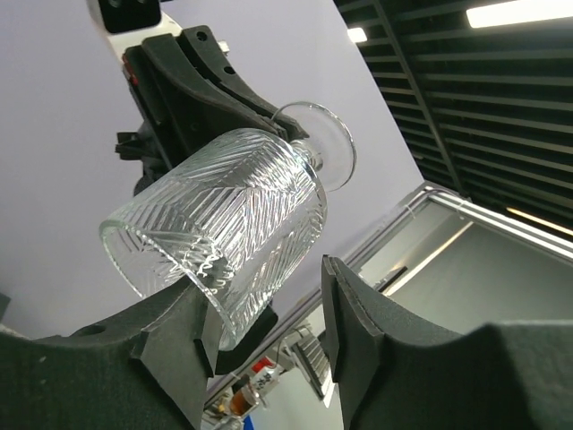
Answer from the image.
<question>What depth would a depth sensor at the camera report for the spot at <176, 119>?</question>
<answer>It's 23.4 cm away.</answer>
<question>Find which of the spot at <302, 186> and the spot at <12, 262> lies farther from the camera.</question>
<answer>the spot at <12, 262></answer>
<question>Could you estimate how far the spot at <42, 181> is from the camera?</question>
<answer>Its depth is about 66.4 cm.</answer>
<question>How far into the scene is the spot at <50, 210>, counting from the camera?</question>
<answer>Around 68.5 cm.</answer>
<question>Tell me how far into the scene the spot at <414, 20> sits, measured from the camera.</question>
<answer>I'd estimate 224.3 cm.</answer>
<question>Compute the norm of the vector from the spot at <54, 166> to the spot at <42, 181>.</question>
<answer>Looks like 3.8 cm.</answer>
